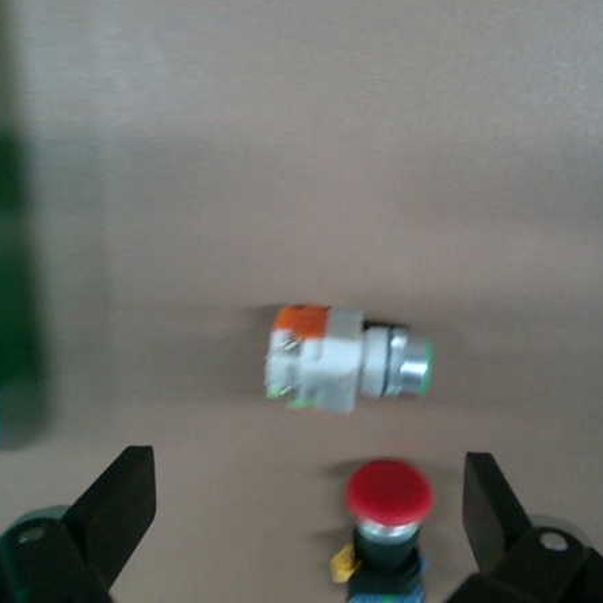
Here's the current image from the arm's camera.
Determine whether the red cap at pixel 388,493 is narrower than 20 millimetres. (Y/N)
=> N
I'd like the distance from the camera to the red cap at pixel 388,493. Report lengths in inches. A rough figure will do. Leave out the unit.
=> 9
